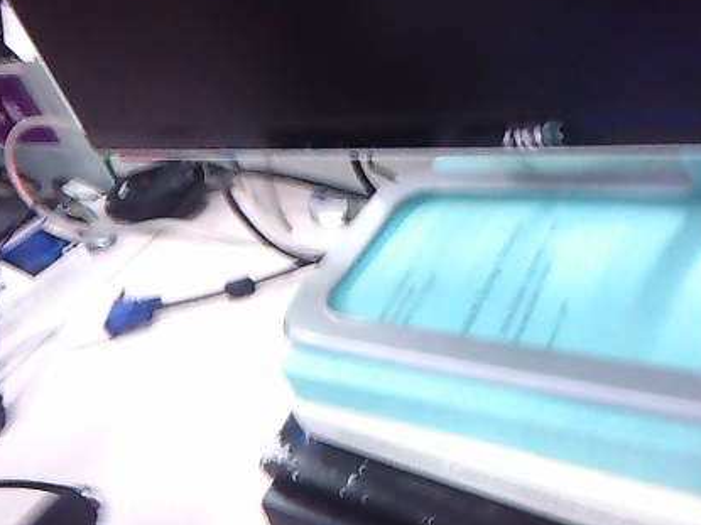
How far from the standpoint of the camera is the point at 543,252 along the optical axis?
373mm

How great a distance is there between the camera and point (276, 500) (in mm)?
398

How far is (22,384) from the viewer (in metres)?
0.617

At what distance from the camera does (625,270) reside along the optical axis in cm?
34.3

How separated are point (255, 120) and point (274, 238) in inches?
12.27

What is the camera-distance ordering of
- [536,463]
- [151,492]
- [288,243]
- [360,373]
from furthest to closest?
[288,243], [151,492], [360,373], [536,463]

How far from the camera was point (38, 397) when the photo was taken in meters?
0.595

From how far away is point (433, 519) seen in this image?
1.117ft

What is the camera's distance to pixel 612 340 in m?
0.313

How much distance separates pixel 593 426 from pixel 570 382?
0.019 meters

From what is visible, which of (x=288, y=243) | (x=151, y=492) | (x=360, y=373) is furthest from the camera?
(x=288, y=243)

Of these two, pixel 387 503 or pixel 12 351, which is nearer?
pixel 387 503

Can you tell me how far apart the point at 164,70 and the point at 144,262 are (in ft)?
1.222

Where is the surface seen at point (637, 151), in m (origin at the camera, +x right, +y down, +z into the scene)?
(0.102, -0.040, 0.270)

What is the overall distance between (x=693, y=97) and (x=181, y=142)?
9.77 inches

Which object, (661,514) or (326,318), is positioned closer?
(661,514)

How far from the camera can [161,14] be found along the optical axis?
340 millimetres

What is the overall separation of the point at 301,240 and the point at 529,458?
0.367 metres

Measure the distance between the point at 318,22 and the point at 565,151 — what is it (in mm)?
107

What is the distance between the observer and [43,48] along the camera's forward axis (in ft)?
1.308

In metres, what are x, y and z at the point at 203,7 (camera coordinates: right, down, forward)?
(-0.061, -0.106, 0.325)

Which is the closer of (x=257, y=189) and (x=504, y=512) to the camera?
(x=504, y=512)

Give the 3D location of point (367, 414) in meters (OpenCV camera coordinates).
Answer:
(0.008, 0.072, 0.362)
